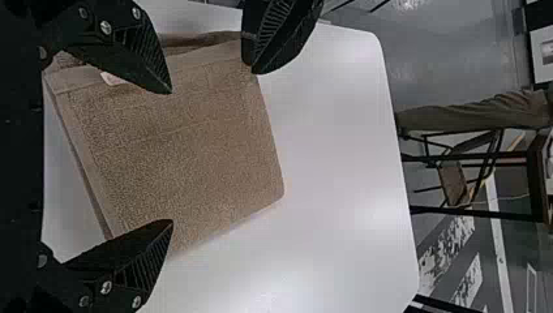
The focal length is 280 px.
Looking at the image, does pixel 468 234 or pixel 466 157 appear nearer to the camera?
pixel 466 157

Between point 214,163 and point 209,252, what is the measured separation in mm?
99

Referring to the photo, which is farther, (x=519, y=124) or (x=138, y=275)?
(x=519, y=124)

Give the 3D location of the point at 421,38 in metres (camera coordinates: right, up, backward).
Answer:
(1.492, 1.235, -2.970)

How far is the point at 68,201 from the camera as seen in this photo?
233 millimetres

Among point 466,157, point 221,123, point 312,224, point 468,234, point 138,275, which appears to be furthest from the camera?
point 468,234

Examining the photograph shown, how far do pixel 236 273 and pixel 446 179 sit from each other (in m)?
2.056

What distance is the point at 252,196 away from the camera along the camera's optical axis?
329 mm

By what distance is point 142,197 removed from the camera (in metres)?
0.253

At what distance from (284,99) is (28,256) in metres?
0.349

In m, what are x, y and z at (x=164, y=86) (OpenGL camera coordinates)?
(-0.075, 0.044, -0.183)

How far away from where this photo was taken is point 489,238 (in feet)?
13.706

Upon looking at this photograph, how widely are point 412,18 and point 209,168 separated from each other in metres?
3.240

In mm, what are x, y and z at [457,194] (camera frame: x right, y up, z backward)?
(1305, -294, -2080)

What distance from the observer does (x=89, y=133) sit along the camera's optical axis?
0.230 metres

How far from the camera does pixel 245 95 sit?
1.081ft

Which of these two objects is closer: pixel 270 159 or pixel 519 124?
pixel 270 159

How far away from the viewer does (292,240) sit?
39.7 centimetres

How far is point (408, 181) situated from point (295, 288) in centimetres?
249.5

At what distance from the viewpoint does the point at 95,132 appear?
0.232 metres

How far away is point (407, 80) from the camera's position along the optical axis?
2654 millimetres

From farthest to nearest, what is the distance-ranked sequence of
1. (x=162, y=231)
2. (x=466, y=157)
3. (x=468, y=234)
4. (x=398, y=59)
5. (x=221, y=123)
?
(x=468, y=234), (x=398, y=59), (x=466, y=157), (x=221, y=123), (x=162, y=231)

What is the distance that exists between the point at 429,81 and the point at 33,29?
3436mm
